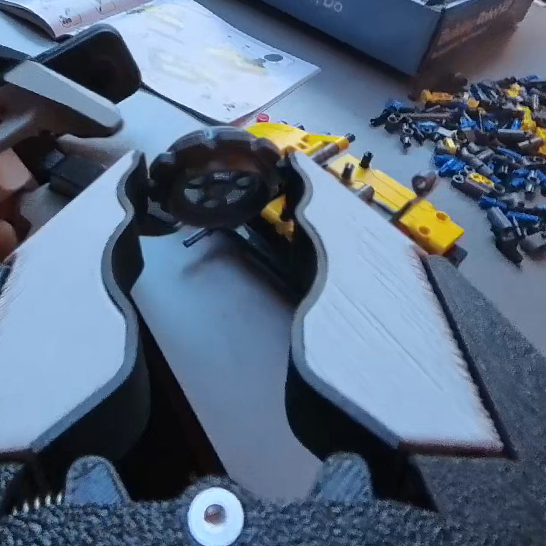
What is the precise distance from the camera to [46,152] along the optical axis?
0.745 feet

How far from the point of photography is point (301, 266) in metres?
0.109

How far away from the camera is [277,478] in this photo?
0.634 ft

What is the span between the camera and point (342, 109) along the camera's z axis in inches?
14.23

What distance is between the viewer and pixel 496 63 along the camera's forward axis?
0.448m

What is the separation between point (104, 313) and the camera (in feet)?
0.265

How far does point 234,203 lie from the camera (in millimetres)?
135

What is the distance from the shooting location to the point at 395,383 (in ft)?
0.250

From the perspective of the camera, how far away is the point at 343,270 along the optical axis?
94 millimetres
